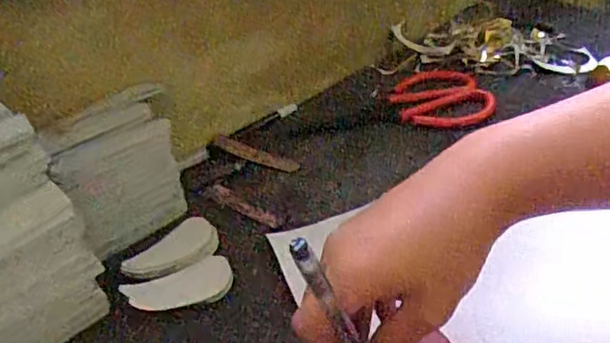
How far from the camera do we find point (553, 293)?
36.1cm

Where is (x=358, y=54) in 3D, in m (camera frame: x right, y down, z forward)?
(0.057, -0.125, 0.611)

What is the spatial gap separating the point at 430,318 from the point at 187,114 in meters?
0.316

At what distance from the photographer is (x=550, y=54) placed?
24.53 inches

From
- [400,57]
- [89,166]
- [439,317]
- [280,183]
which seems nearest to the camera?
[439,317]

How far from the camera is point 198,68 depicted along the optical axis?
1.730 ft

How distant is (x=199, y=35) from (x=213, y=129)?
0.277 ft

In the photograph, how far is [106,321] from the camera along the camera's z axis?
14.49 inches

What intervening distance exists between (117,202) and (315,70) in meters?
0.251

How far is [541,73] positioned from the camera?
58.7cm

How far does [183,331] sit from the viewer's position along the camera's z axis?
14.43 inches

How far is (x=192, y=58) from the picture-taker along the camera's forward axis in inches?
20.44

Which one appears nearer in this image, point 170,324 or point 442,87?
point 170,324

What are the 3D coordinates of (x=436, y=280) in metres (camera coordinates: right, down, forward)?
(0.063, 0.052, 0.273)

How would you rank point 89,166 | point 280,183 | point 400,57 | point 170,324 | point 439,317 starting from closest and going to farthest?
point 439,317
point 170,324
point 89,166
point 280,183
point 400,57

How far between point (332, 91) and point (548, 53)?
24.6 centimetres

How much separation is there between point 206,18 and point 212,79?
5.8 centimetres

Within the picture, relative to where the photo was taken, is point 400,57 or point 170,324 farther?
point 400,57

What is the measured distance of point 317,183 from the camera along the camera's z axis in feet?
1.593

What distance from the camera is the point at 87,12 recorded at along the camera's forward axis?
1.567ft

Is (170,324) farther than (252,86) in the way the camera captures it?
No

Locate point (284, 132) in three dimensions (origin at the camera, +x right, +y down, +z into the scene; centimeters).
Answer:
(-1.9, -3.6, 53.1)

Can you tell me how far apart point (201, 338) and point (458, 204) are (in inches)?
7.37
